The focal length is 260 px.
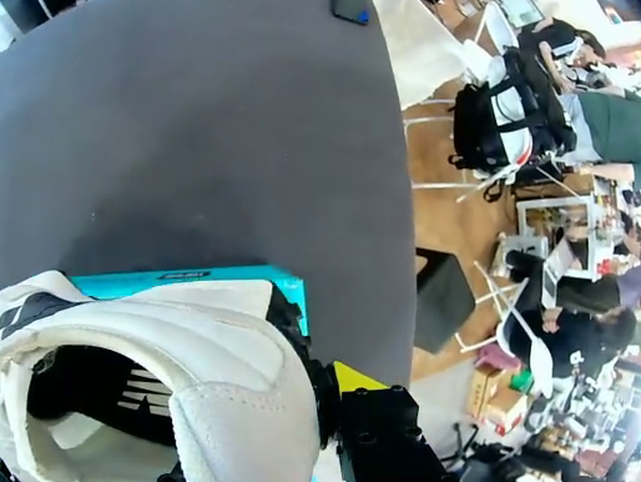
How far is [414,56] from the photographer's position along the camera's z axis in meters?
0.86

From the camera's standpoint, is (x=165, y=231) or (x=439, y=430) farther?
(x=439, y=430)

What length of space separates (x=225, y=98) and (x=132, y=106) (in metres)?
0.15

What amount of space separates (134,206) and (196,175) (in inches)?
3.85

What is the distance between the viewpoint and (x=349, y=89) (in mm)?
394

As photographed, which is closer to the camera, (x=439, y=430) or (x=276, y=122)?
(x=276, y=122)

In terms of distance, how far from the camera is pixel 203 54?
31.7 centimetres

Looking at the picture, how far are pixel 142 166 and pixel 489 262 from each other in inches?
75.64

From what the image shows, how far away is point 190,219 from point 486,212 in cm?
183.0

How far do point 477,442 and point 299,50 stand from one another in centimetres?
276.3

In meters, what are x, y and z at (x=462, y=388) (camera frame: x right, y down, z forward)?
(1.063, 1.059, 1.518)

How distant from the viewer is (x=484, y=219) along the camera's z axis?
5.097 ft

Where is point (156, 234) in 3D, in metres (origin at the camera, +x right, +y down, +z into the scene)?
(-0.215, -0.013, 0.300)

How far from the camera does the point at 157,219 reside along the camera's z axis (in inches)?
11.85

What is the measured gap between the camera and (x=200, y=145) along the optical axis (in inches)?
12.60

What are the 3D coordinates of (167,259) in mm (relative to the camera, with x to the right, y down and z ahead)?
(-200, 21, 304)

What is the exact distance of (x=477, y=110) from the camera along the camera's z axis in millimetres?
811

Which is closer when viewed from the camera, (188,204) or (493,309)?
(188,204)

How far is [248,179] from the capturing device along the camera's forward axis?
34.1 centimetres

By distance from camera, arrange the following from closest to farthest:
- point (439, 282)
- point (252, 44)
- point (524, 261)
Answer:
point (252, 44), point (439, 282), point (524, 261)

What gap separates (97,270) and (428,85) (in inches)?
43.61

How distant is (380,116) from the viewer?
1.349ft

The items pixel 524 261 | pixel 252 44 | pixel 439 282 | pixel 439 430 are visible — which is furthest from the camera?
pixel 439 430
